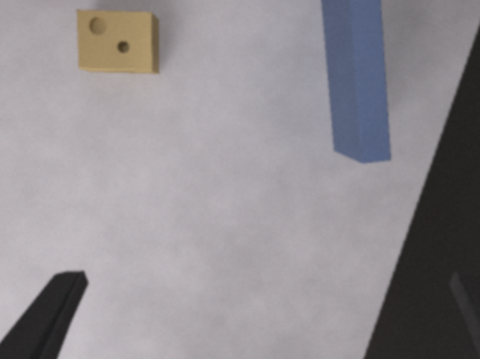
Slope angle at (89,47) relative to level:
0°
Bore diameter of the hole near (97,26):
14 mm
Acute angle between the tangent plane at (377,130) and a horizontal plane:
0°
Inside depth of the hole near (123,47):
16 mm
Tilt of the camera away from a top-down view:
9°
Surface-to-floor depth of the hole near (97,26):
6 mm
